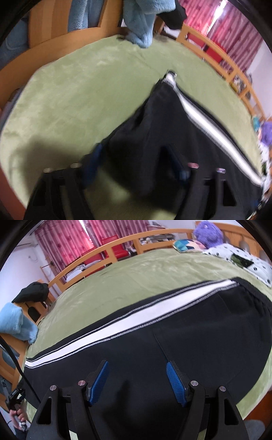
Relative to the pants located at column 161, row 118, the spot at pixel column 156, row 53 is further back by 218 millimetres.
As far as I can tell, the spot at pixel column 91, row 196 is 83 millimetres from the camera.
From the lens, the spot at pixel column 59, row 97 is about 134 millimetres away.
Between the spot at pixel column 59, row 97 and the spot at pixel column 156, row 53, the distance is 414 millimetres.
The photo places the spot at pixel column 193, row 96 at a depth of 276 millimetres.
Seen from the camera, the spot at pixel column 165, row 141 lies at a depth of 148 millimetres.
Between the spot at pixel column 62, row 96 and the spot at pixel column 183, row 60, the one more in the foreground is the spot at pixel column 62, row 96.
